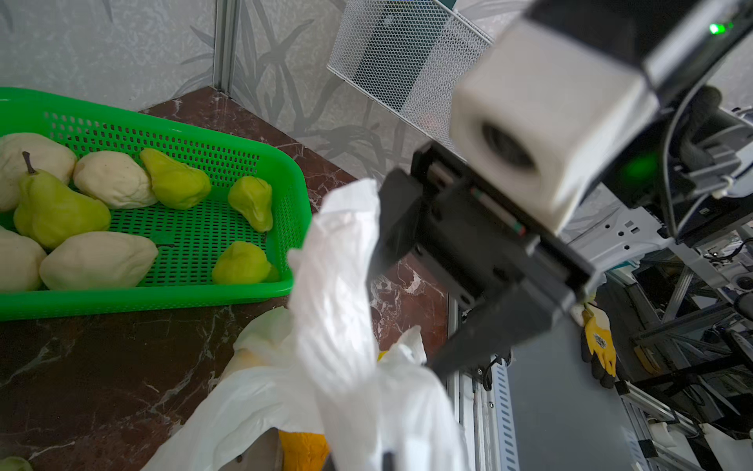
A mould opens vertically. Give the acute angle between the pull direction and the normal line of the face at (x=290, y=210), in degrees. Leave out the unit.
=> 79
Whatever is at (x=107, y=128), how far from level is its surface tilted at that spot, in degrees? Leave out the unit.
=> 76
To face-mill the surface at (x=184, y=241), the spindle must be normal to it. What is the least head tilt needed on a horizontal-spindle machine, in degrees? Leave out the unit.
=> 87
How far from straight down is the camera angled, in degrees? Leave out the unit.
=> 49
